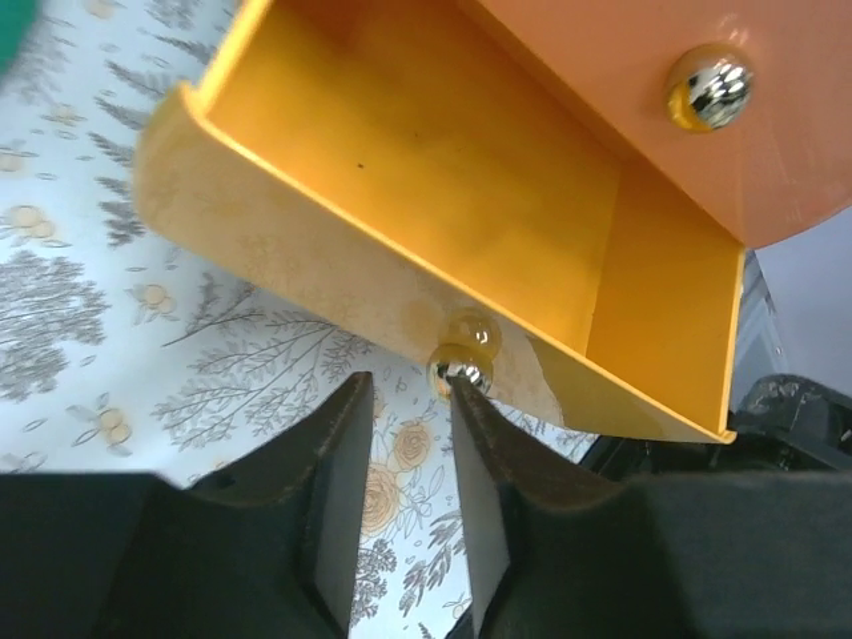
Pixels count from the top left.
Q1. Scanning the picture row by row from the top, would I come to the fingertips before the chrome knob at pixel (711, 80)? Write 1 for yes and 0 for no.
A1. 0.

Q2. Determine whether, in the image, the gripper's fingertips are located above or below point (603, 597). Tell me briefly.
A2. The gripper's fingertips appear above point (603, 597) in the image.

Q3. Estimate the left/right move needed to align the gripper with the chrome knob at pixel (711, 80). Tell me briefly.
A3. Should be 0.080 metres right.

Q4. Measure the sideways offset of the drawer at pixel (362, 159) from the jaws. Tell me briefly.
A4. Should be 0.020 metres left.

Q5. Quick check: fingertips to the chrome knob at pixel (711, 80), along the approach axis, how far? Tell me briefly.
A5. Roughly 0.057 metres.

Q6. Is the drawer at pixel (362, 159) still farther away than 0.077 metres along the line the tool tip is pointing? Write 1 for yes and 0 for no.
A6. 1

